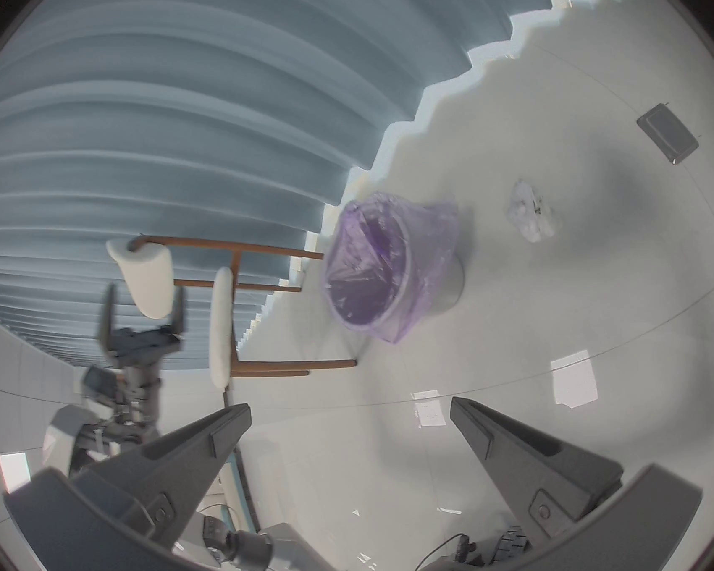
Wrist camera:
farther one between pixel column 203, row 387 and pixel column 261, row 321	pixel column 203, row 387
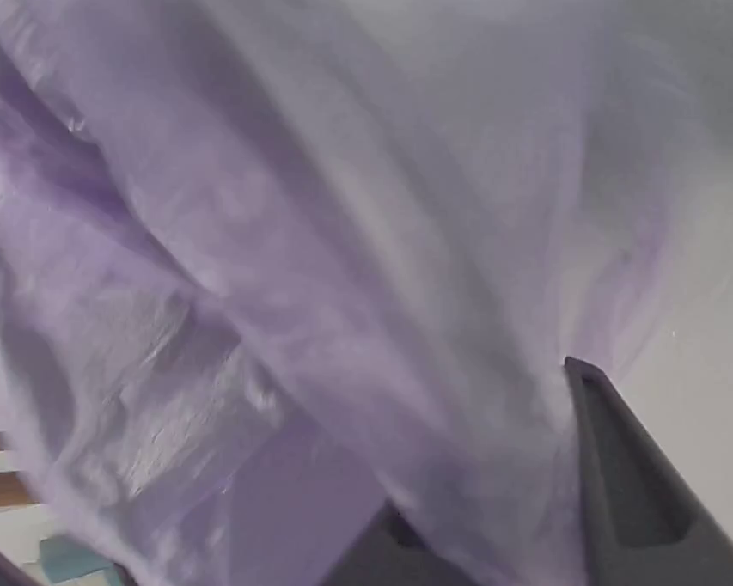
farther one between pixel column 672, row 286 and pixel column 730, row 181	pixel column 672, row 286
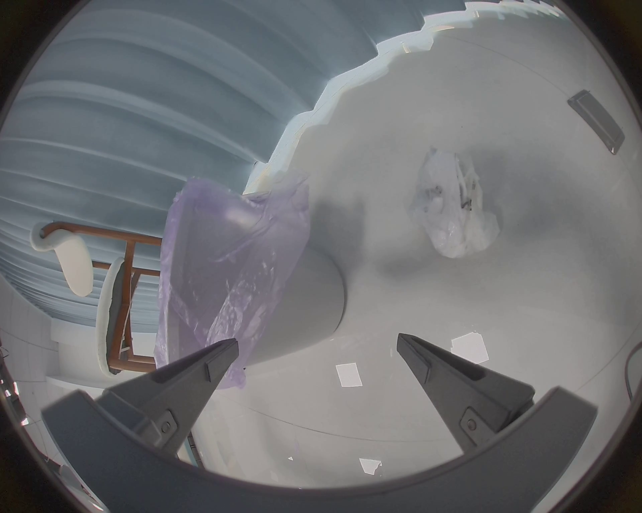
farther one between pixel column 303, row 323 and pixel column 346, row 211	pixel column 346, row 211
